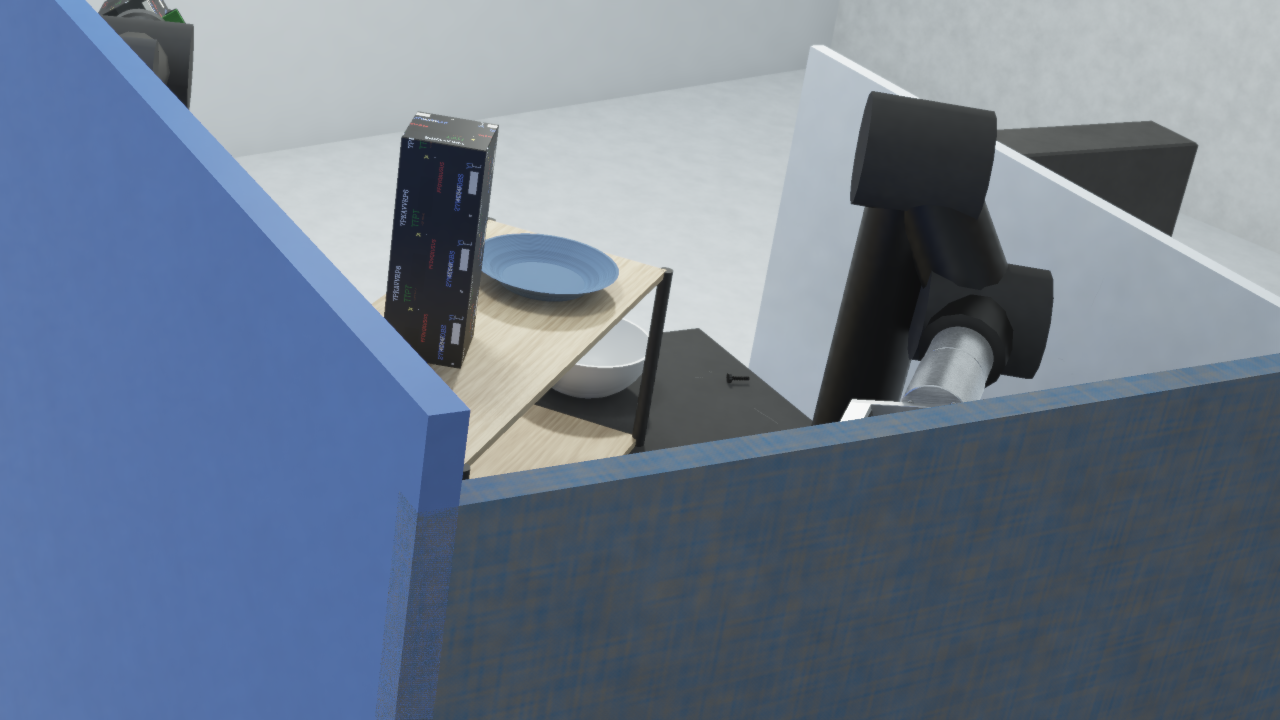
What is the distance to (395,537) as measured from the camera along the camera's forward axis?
2.762 feet

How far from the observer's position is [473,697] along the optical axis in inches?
34.85

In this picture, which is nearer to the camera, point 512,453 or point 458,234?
point 458,234

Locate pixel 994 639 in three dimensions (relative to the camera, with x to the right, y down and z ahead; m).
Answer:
(0.204, 0.161, 1.077)

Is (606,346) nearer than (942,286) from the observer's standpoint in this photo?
No

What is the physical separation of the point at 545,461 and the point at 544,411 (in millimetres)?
114

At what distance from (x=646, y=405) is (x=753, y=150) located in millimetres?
3317

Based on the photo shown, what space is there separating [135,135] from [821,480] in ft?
1.54

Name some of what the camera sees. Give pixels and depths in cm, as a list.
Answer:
- box (440, 234): 164.8 cm

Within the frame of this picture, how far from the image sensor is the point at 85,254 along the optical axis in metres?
1.24

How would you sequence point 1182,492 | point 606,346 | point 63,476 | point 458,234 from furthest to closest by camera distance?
point 606,346 > point 458,234 > point 63,476 > point 1182,492

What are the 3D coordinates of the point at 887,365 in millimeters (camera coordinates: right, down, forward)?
(221, 5, 1668)

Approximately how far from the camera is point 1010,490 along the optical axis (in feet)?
3.35

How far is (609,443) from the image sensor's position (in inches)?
80.58

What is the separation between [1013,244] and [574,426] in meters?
0.52

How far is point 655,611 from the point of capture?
92.2 centimetres

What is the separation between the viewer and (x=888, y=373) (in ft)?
5.49

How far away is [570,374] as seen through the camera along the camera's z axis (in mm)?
2096
